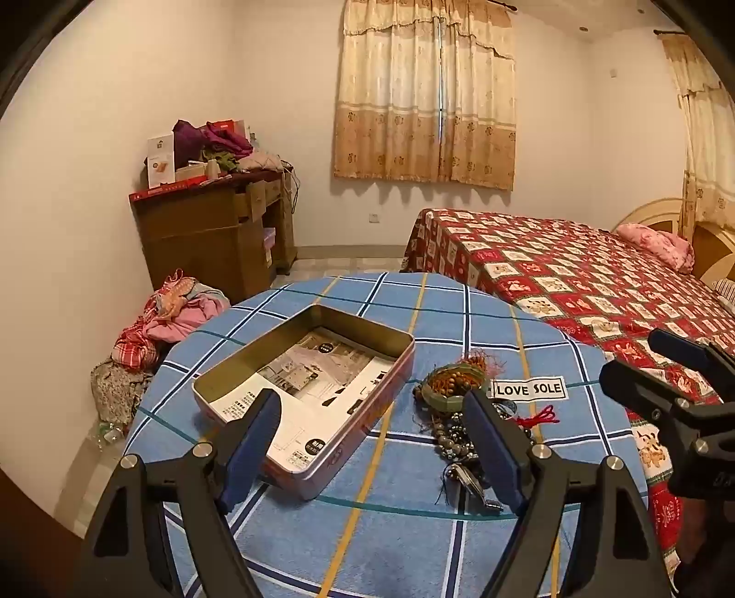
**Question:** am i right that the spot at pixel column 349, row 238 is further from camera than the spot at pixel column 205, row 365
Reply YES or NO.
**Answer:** YES

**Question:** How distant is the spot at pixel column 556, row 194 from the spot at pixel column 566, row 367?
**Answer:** 257.1 cm

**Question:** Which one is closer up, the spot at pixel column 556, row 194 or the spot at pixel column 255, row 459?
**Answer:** the spot at pixel column 255, row 459

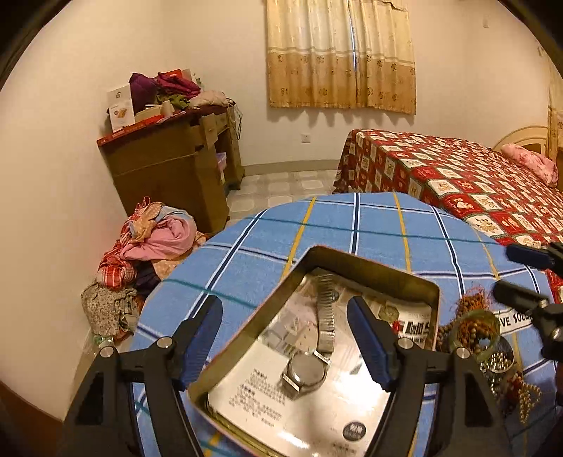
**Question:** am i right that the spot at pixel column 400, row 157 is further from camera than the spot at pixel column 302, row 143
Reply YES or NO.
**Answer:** NO

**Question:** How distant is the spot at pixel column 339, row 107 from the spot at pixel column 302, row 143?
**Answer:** 54.0 cm

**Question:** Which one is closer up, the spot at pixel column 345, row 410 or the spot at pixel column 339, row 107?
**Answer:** the spot at pixel column 345, row 410

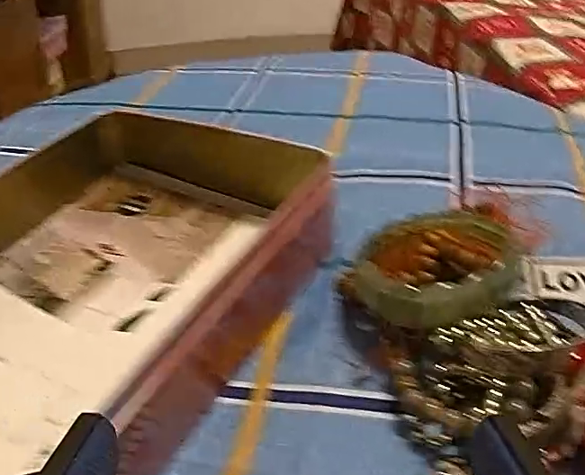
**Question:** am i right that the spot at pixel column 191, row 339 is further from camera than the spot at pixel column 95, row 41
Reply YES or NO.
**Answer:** NO

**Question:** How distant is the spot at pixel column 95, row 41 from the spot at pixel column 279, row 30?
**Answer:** 75.9 cm

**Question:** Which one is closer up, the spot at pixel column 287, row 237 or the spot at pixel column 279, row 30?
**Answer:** the spot at pixel column 287, row 237

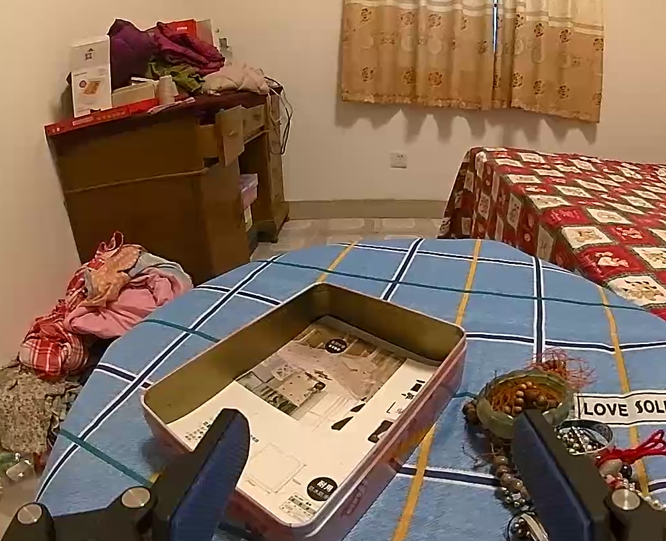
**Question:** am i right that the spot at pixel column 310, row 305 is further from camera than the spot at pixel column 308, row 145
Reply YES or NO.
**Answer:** NO

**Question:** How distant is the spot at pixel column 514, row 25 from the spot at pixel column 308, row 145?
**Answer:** 133.2 cm

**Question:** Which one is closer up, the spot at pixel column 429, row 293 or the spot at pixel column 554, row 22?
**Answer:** the spot at pixel column 429, row 293

